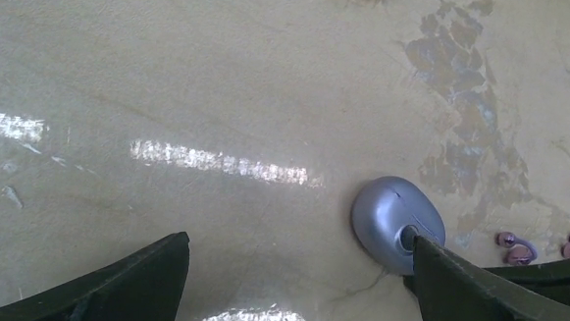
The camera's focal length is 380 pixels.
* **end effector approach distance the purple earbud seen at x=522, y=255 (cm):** 7
